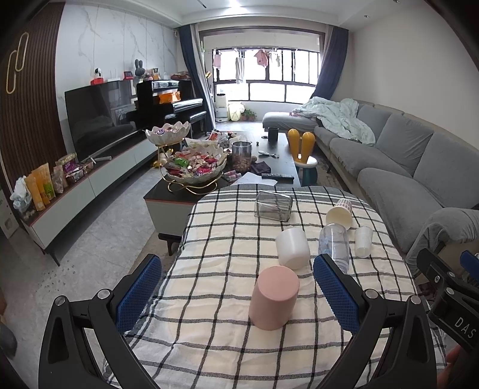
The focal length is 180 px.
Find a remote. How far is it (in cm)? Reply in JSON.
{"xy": [265, 174], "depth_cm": 87.4}
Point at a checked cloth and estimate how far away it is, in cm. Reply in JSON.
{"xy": [193, 337], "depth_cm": 24.0}
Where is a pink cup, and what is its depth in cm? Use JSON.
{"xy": [277, 288], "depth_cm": 21.7}
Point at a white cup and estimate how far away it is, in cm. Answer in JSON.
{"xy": [292, 242], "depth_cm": 34.5}
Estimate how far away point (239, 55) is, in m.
3.267
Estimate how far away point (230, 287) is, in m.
0.326
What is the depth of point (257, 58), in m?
2.964
